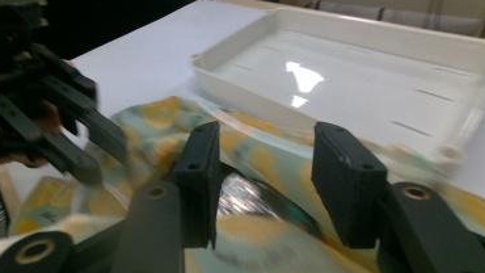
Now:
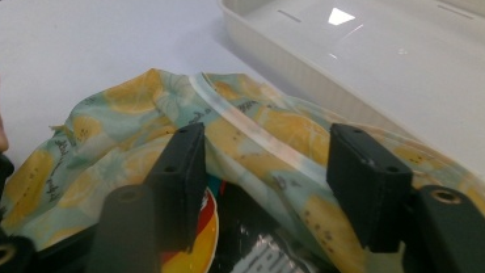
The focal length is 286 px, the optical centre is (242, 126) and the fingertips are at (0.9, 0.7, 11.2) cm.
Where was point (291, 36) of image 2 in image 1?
[248, 81]
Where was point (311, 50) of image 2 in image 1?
[263, 88]
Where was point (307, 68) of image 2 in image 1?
[266, 101]
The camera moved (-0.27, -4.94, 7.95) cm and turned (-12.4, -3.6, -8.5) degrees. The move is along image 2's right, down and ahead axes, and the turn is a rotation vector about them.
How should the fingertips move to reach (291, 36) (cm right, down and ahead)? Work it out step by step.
In image 1: (248, 81)
Lens distortion: small
Corrected for the turn = (248, 81) rotated by (12.4, 3.6, 8.5) degrees = (279, 17)
Shift in y = 17 - 36 = -19 px
Pixels from centre = 17 - 126 = -109 px
Depth = (focal length · move down - pixels from centre · move ahead) / shift = (286 · (-4.94) - (-109) · 7.95) / (-19) = (-1412.84 - (-866.55)) / (-19) = -546.29 / (-19) = 28.8 cm
Right of the camera = (x - centre x) · depth / focal length = (291 - 242) · 28.8 / 286 = 4.9 cm
Down from the camera = (y - centre y) · depth / focal length = (36 - 126) · 28.8 / 286 = -9.1 cm
Offset = (right, down, depth) - fingertips = (4.9, -9.1, 28.8) - (0.9, 0.7, 11.2) = (4.0, -9.8, 17.6) cm
If I closed now, would that point be between the fingertips? no
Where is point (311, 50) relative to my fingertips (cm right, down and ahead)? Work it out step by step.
In image 1: (263, 88)
Lens distortion: small
Corrected for the turn = (263, 88) rotated by (12.4, 3.6, 8.5) degrees = (293, 27)
Shift in y = 27 - 50 = -23 px
Pixels from centre = 27 - 126 = -99 px
Depth = (focal length · move down - pixels from centre · move ahead) / shift = (286 · (-4.94) - (-99) · 7.95) / (-23) = (-1412.84 - (-787.05)) / (-23) = -625.79 / (-23) = 27.2 cm
Right of the camera = (x - centre x) · depth / focal length = (311 - 242) · 27.2 / 286 = 6.6 cm
Down from the camera = (y - centre y) · depth / focal length = (50 - 126) · 27.2 / 286 = -7.2 cm
Offset = (right, down, depth) - fingertips = (6.6, -7.2, 27.2) - (0.9, 0.7, 11.2) = (5.7, -7.9, 16.0) cm
If I closed now, would that point be between the fingertips? no
